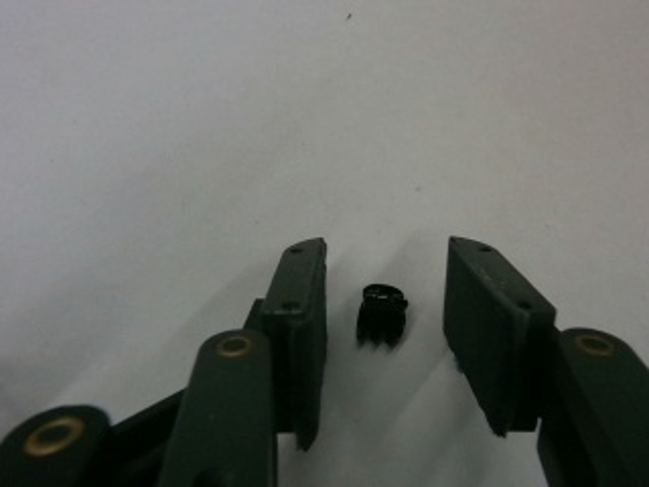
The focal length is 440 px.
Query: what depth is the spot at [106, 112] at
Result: 13.9 centimetres
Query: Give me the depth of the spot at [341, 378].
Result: 10.8 centimetres
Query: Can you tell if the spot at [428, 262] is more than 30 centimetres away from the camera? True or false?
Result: false
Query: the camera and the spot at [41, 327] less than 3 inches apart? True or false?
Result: false
